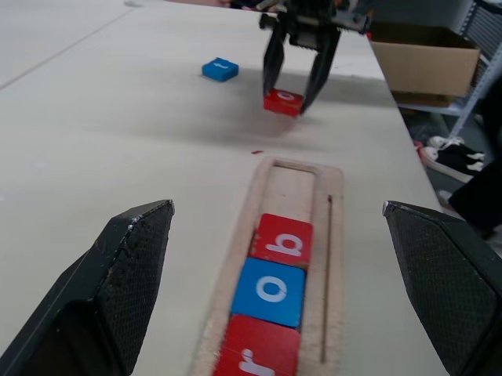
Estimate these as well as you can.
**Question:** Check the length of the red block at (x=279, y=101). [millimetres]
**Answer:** ~34 mm

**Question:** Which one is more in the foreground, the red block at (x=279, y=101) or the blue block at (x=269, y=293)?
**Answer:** The blue block

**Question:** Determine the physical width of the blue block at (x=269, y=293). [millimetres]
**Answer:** ~31 mm

